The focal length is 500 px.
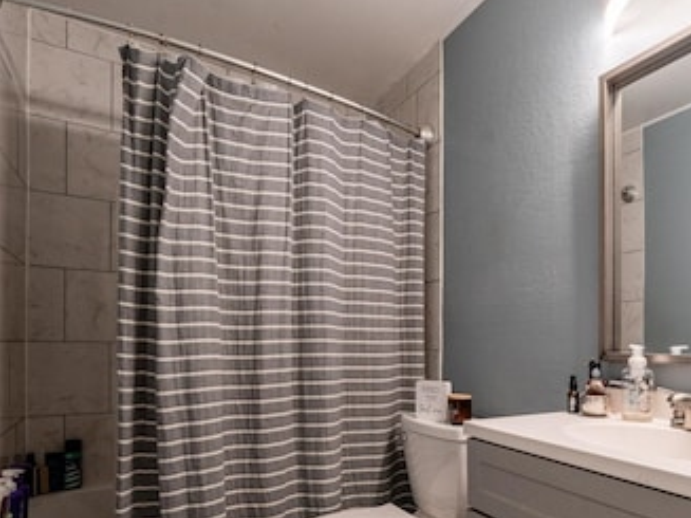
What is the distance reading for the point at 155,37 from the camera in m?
1.75

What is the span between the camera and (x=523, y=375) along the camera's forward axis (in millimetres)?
1559

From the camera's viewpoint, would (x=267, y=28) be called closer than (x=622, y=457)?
No

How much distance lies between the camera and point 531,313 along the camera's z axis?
1.56 meters

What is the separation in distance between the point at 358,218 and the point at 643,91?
3.57 ft

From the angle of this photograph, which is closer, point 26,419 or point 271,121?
point 271,121

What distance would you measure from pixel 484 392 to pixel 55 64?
7.06 ft

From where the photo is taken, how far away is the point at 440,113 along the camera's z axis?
2.21m

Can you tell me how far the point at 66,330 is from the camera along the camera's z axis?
235 centimetres

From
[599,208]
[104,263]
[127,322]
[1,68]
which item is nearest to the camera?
[599,208]

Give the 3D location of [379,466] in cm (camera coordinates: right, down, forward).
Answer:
(14, 80, 187)

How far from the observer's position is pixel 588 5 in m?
1.46

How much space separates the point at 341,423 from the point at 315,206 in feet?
2.59

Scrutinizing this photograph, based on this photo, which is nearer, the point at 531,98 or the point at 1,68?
the point at 531,98

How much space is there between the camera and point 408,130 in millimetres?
2167

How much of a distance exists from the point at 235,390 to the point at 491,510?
1.03 meters

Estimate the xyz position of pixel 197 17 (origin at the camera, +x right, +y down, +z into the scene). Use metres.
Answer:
(-0.52, -0.92, 2.35)

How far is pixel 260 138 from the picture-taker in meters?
1.88

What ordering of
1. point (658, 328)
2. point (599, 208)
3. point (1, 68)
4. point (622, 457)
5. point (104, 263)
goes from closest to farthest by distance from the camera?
point (622, 457) < point (658, 328) < point (599, 208) < point (1, 68) < point (104, 263)

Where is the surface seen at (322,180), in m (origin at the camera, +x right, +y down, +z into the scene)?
(-0.05, -0.26, 1.91)

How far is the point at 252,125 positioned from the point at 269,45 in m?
0.75

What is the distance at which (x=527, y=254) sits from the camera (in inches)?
63.2

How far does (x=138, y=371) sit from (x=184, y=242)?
405 mm
